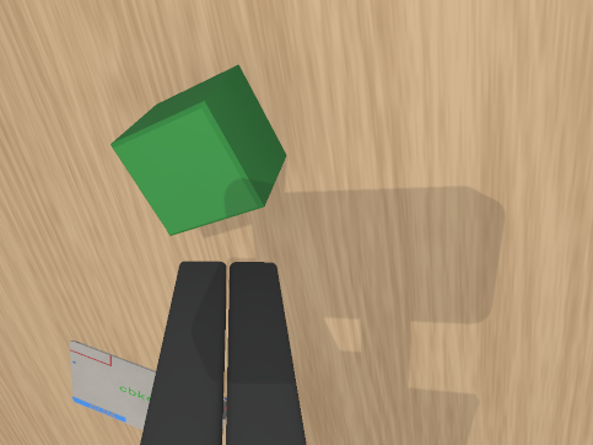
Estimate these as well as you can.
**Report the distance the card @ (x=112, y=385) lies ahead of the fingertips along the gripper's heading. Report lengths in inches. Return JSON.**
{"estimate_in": 3.5}

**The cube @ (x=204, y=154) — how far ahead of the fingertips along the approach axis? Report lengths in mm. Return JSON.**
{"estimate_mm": 6}

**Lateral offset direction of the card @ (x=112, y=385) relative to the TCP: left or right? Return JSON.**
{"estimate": "left"}

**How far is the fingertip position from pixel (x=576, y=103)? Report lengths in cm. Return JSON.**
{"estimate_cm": 10.2}

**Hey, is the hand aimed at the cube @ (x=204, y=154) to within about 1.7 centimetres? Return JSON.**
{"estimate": false}

